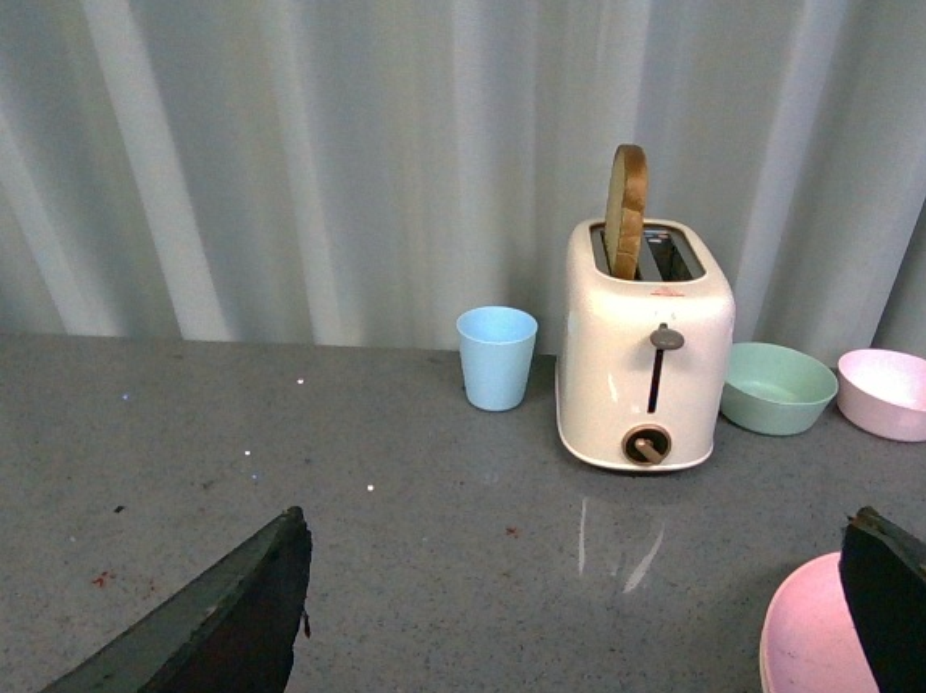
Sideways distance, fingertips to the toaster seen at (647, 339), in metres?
0.091 metres to the right
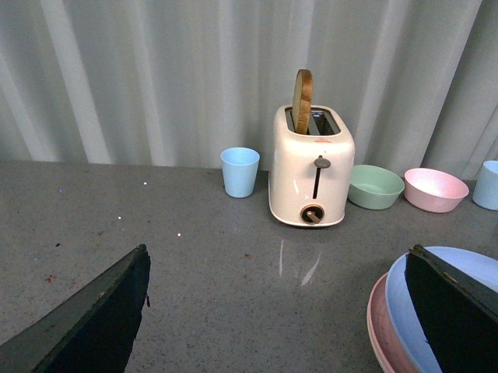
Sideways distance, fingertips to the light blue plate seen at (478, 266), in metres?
0.292 metres to the right
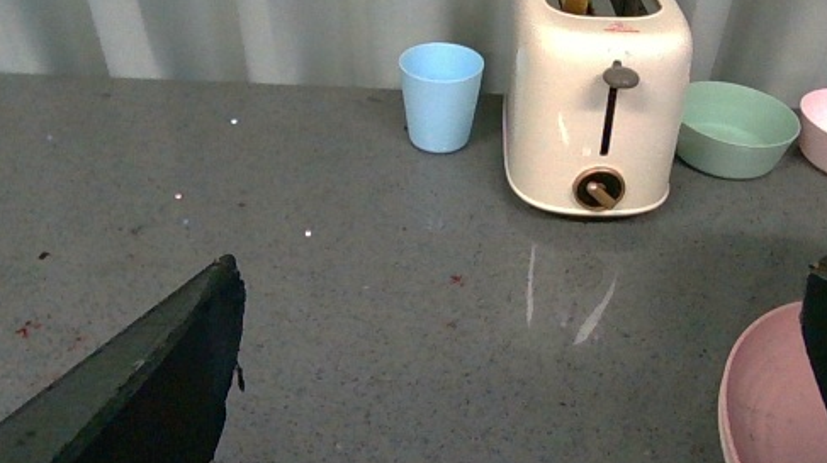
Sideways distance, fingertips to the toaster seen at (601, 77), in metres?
0.094 metres to the right
